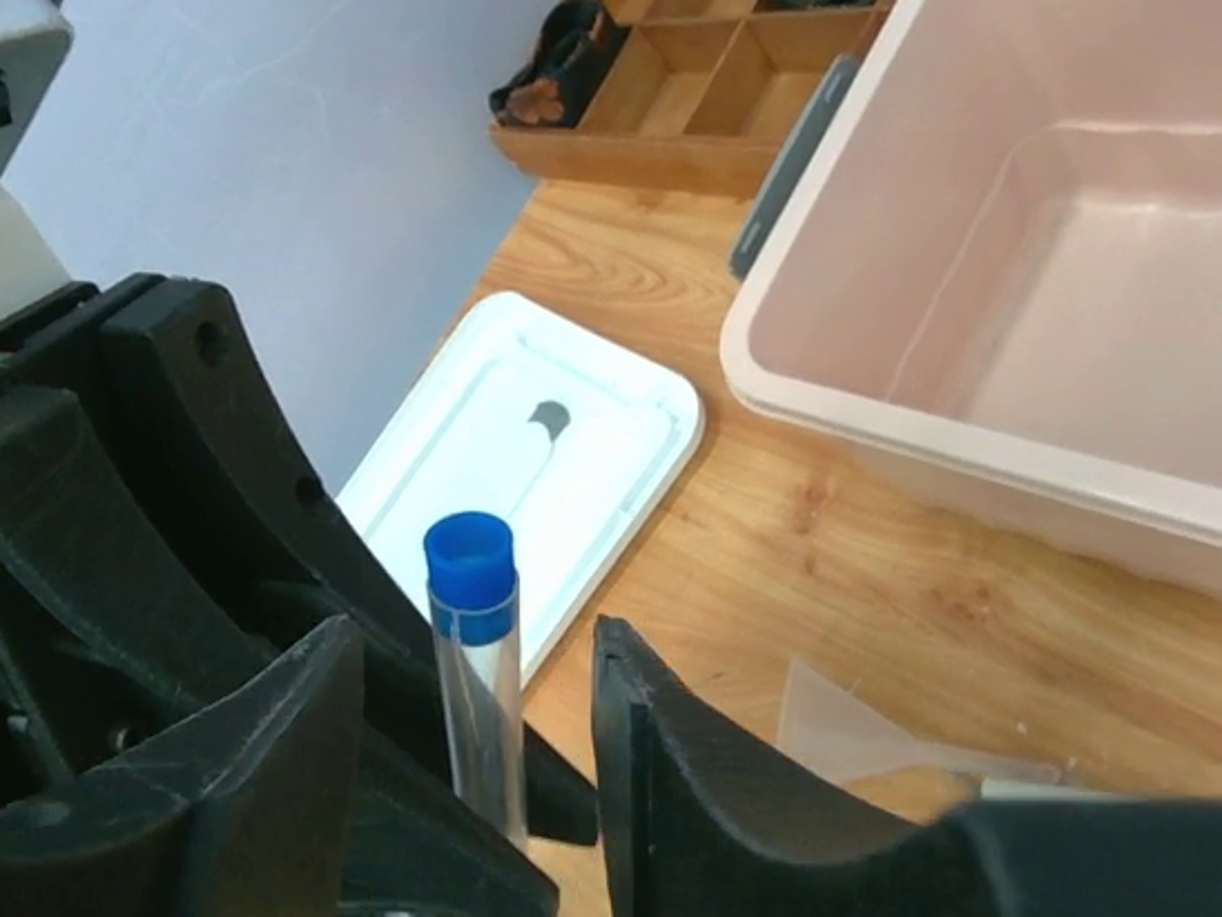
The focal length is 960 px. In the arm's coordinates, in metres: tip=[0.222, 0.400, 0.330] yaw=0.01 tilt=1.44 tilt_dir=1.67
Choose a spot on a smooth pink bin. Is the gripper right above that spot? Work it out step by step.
Smooth pink bin: at (1104, 295)
Going straight down, the gripper lands at: (476, 644)
Gap right in the picture ≈ 0.116 m
Gap up in the picture ≈ 0.242 m
Picture right, in the arm's axes = (cos(yaw), sin(yaw)) = (cos(0.01), sin(0.01)) = (1.000, 0.010)
Picture up, in the arm's axes = (-sin(yaw), cos(yaw)) = (-0.010, 1.000)
Move = gap right × picture right + gap up × picture up = 0.116 × (1.000, 0.010) + 0.242 × (-0.010, 1.000) = (0.114, 0.243) m
Goal = tip + move = (0.222, 0.400) + (0.114, 0.243) = (0.336, 0.643) m
Length of the move = √(0.114² + 0.243²) = 0.268 m
Lined up (within 0.02 m)? 0.268 ≥ 0.02, so no
